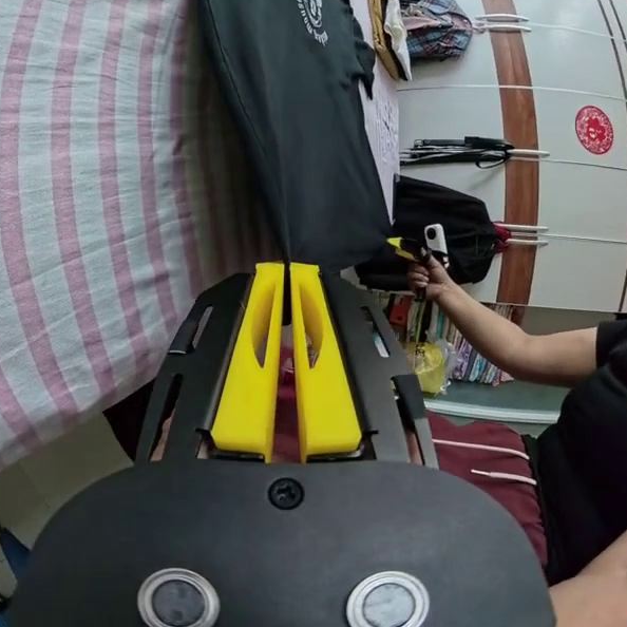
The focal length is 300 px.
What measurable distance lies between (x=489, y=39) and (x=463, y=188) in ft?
4.343

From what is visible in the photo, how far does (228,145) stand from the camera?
0.296 metres

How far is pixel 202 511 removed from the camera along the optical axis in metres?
0.048

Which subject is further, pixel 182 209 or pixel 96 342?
pixel 182 209

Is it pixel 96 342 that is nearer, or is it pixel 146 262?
pixel 96 342

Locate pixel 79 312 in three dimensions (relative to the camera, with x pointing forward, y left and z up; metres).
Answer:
(0.183, 0.176, -0.006)

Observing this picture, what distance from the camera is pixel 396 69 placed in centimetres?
112.5

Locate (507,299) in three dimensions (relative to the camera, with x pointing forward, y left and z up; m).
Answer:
(2.246, -1.627, 0.063)

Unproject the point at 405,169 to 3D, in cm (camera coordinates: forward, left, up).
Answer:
(216.9, -77.3, 112.2)

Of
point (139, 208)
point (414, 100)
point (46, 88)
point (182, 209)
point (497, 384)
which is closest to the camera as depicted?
point (46, 88)

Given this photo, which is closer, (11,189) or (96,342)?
(11,189)

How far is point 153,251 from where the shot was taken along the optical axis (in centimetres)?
23.9

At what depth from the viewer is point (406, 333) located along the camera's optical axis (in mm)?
2830

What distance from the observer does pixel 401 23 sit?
0.982 m

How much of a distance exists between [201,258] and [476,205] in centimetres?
226.7

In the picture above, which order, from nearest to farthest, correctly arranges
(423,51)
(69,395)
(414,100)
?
(69,395) → (423,51) → (414,100)

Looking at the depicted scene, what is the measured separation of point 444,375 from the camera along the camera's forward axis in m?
2.450

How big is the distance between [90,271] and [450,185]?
2.478 metres

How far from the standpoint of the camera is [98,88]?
151mm

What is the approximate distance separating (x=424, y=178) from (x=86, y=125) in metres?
2.439

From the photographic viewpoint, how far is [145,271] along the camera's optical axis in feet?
0.768

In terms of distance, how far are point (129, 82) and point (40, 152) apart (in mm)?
108

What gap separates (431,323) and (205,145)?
2721mm
